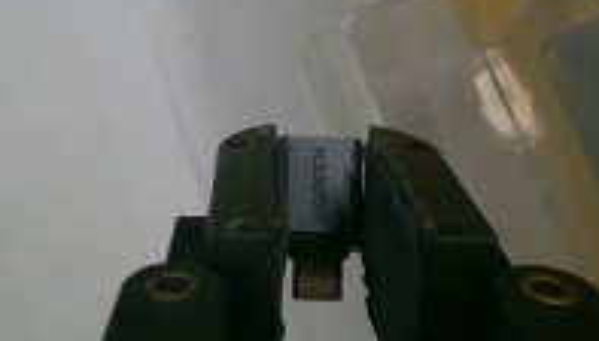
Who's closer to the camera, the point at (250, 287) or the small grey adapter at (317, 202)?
point at (250, 287)
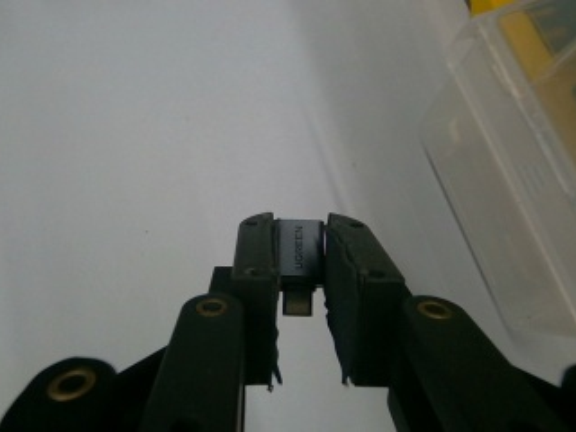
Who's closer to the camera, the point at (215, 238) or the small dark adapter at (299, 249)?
small dark adapter at (299, 249)
